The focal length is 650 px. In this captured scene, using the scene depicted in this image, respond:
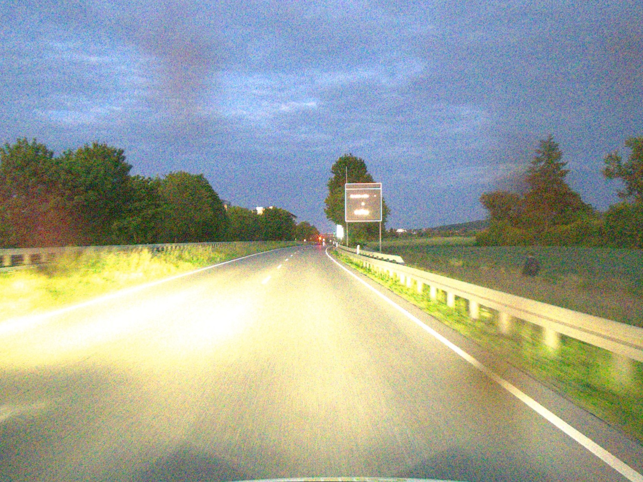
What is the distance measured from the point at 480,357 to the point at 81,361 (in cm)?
506

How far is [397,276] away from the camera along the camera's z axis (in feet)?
77.9

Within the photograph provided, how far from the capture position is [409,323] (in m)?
11.9

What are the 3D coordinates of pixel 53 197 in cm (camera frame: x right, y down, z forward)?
(-2146, -332, 5187)

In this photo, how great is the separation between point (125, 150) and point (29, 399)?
64768 mm

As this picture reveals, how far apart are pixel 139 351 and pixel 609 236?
7585 centimetres

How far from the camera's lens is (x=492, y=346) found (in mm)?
9716

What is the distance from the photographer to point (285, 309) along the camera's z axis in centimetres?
1413

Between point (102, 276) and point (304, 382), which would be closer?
point (304, 382)

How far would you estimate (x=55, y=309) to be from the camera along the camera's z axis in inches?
537

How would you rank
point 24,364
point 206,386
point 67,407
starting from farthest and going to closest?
point 24,364
point 206,386
point 67,407

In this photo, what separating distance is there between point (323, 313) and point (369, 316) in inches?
39.2

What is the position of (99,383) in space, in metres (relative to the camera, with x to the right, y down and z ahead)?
(-2.33, 1.42, 6.80)

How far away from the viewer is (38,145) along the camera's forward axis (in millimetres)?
55411

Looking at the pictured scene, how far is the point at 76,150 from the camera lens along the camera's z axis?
65658 millimetres

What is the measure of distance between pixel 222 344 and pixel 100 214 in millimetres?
52805

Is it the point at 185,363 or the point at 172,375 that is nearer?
the point at 172,375

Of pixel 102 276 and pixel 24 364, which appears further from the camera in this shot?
pixel 102 276

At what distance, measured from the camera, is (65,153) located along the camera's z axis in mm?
57367

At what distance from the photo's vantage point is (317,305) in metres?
14.9

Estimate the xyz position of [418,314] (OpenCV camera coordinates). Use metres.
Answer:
(2.01, 1.44, 13.45)

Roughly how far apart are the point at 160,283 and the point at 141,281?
2.07ft

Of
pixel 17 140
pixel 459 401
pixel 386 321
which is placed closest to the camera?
pixel 459 401
